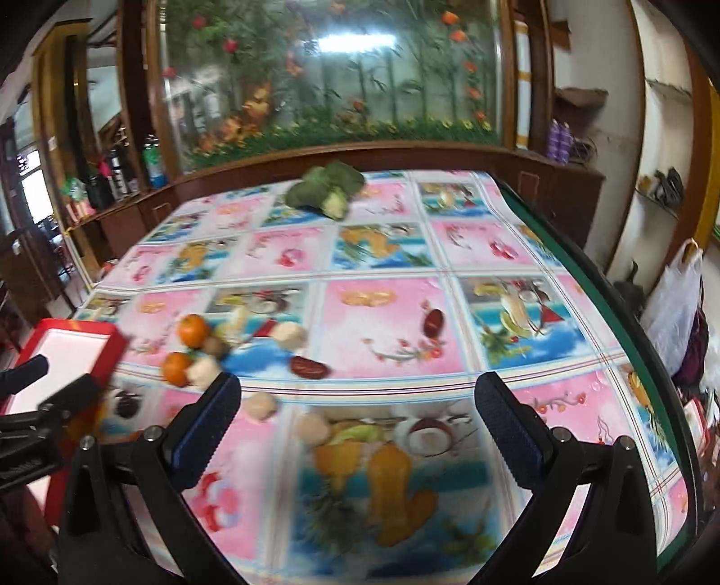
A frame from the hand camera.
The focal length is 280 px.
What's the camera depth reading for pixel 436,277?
The depth is 30 cm.

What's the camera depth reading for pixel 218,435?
The depth is 8 cm.

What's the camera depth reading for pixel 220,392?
The depth is 9 cm.

